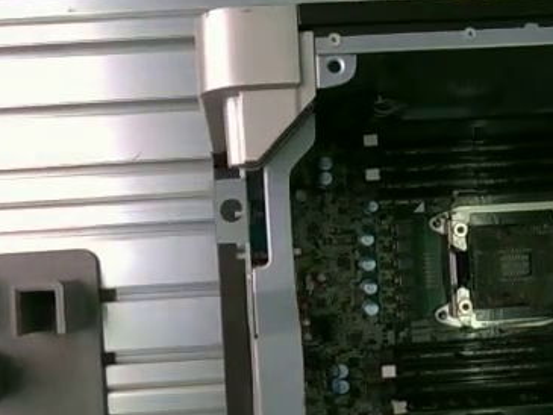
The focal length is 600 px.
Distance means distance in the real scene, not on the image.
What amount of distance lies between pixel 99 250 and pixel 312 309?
0.139m

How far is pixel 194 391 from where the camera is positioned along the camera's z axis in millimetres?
369

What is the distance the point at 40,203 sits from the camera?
376mm

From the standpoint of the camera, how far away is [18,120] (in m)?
0.380

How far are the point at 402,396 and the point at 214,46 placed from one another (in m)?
0.236

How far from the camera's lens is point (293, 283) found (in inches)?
8.89

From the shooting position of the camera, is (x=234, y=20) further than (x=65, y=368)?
No

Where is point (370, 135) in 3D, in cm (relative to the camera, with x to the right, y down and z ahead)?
(5.4, -4.1, 35.7)

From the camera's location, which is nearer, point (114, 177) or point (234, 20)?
point (234, 20)

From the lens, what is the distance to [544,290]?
0.368 m

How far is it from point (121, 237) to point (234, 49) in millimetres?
193

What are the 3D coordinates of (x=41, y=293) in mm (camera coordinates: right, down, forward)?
(-135, 49, 336)

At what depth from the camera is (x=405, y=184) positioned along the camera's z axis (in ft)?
1.218

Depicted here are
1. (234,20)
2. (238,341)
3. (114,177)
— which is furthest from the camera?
(114,177)

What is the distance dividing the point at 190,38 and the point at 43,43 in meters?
0.094

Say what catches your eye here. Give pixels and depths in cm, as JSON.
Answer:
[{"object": "socket", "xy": [514, 264], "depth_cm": 36.9}]

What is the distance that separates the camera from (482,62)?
25.2 centimetres

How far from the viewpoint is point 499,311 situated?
36.6 cm
